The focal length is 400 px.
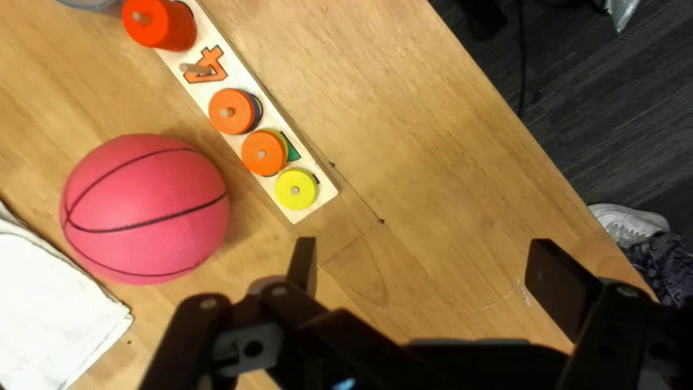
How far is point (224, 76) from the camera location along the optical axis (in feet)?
1.084

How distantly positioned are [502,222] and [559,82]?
1036 mm

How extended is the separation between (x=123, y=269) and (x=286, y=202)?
5.14 inches

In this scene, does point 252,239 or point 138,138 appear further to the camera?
point 252,239

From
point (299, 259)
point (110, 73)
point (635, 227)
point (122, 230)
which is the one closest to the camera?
point (299, 259)

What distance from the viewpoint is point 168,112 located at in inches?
14.07

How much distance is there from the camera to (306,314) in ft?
0.340

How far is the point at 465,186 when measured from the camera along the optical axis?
344mm

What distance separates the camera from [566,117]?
3.968ft

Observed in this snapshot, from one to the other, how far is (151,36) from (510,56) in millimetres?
1121

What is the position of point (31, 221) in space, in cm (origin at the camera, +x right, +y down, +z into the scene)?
(-32.4, 2.5, 40.8)

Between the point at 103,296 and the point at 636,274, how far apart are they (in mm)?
501

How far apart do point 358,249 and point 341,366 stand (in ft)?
0.946

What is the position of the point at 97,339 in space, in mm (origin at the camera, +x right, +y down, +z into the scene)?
(-257, 146, 408)

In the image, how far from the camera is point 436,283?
1.220 ft

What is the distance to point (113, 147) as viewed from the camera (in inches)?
10.78

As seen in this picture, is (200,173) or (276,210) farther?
(276,210)

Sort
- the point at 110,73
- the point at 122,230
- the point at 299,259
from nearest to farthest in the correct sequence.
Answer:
the point at 299,259 < the point at 122,230 < the point at 110,73

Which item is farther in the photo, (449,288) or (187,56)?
(449,288)

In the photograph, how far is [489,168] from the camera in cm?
33.7

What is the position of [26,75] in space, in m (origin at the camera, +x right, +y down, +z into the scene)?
(-0.292, -0.111, 0.362)

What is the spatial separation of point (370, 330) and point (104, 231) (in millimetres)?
233

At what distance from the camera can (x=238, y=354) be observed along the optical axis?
112 millimetres
